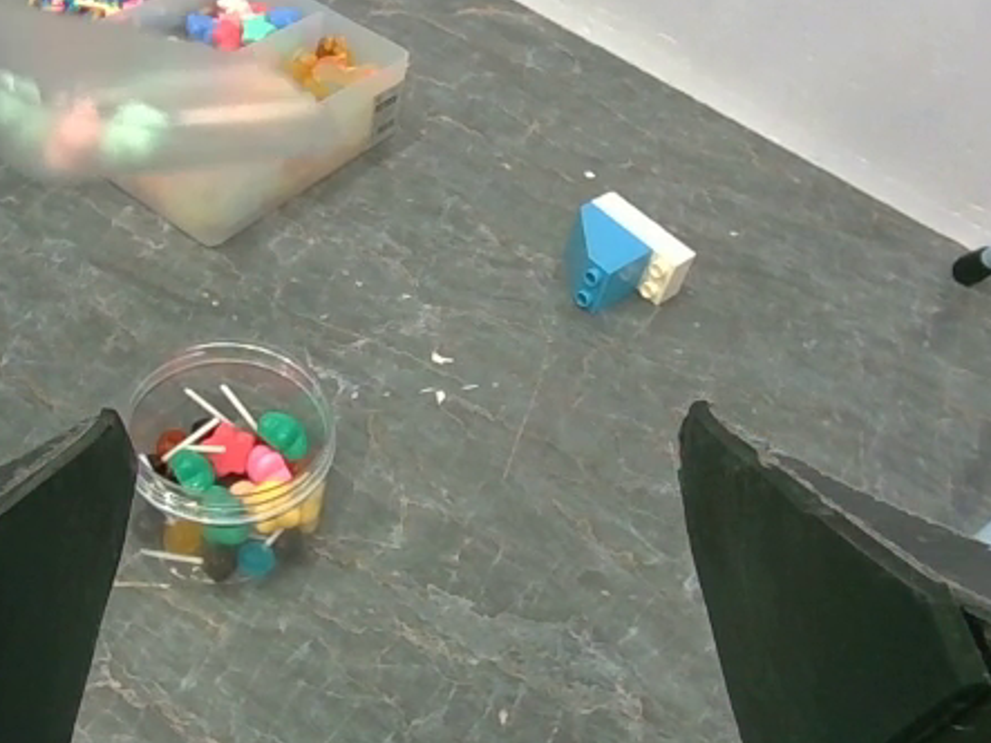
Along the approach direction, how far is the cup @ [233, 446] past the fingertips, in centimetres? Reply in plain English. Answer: Along where the gripper points, the separation between its tips and the cup @ [233, 446] is 13.6 centimetres.
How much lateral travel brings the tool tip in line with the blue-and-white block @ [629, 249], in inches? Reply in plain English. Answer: With respect to the gripper tips, the lateral displacement of the blue-and-white block @ [629, 249] is 4.7 inches right.
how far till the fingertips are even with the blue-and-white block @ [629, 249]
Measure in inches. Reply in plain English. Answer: The approach-axis offset between the TCP and the blue-and-white block @ [629, 249] is 11.2 inches.
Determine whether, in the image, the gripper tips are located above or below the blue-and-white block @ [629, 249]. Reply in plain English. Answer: In the image, the gripper tips are below the blue-and-white block @ [629, 249].
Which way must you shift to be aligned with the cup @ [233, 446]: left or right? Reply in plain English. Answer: The cup @ [233, 446] lies to the gripper's left.
